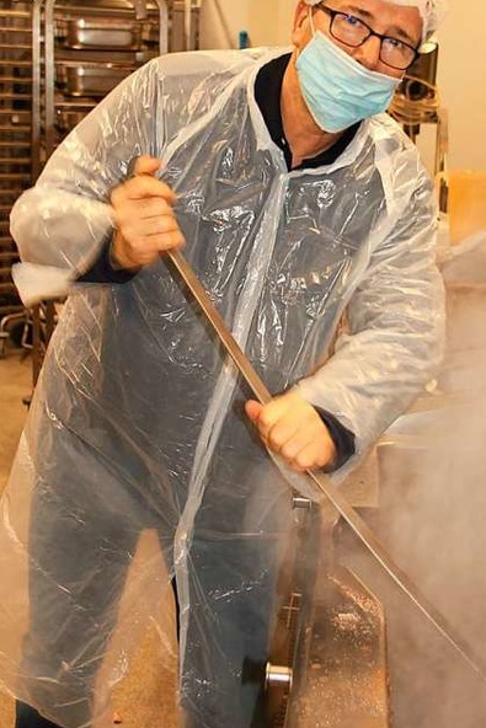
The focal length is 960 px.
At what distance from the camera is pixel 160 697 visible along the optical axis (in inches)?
84.1

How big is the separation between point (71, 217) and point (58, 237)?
3 cm

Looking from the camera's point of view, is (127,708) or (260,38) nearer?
(127,708)

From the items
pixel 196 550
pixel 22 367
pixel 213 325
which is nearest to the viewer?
pixel 213 325

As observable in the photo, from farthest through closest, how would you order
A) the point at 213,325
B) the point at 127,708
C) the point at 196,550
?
the point at 127,708 > the point at 196,550 > the point at 213,325

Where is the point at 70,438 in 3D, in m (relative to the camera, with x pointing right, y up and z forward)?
(-0.23, -0.10, 1.34)

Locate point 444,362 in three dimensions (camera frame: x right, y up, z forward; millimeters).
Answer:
(392, 3, 1840)

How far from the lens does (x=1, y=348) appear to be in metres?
4.43

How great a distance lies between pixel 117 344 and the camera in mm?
1283

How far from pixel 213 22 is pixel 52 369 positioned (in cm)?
405

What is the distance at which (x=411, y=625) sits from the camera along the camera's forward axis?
1.21 metres

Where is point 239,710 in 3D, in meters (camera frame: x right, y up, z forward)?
(0.00, -0.49, 1.39)

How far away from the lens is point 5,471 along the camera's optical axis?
3.19 metres

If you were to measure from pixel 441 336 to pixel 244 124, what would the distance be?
378 millimetres

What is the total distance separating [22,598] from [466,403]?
2.53 ft

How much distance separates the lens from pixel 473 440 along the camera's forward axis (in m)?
1.57

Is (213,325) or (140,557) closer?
(213,325)

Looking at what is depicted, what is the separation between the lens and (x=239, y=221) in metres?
1.21

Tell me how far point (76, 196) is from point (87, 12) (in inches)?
141

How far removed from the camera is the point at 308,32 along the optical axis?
123 centimetres

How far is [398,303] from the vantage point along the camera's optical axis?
1.25 m

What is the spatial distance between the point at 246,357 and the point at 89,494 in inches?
11.9

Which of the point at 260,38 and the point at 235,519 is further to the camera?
the point at 260,38
